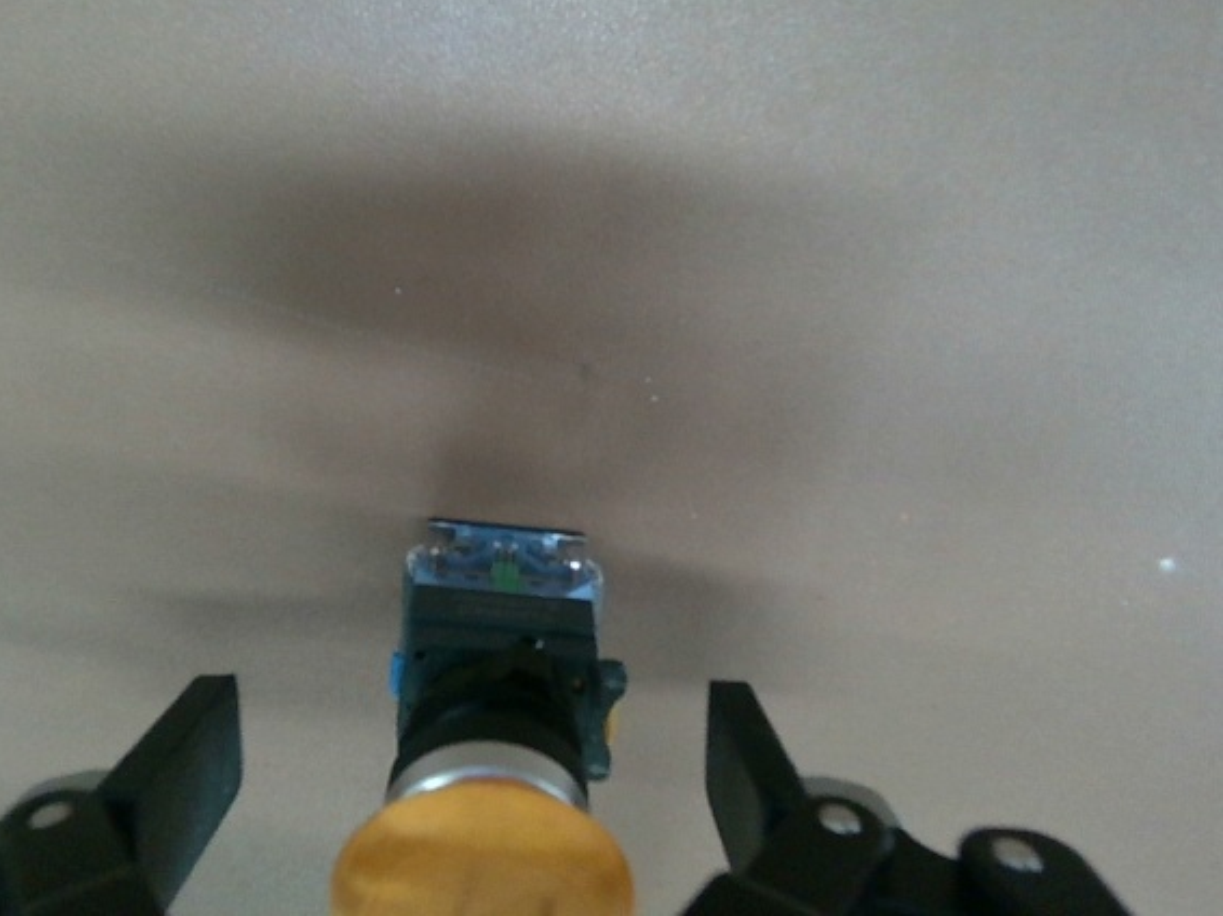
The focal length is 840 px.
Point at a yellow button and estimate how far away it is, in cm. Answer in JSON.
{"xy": [480, 863], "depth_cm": 9.6}
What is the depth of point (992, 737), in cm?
18.8
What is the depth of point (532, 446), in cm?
16.2
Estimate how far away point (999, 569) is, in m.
0.17
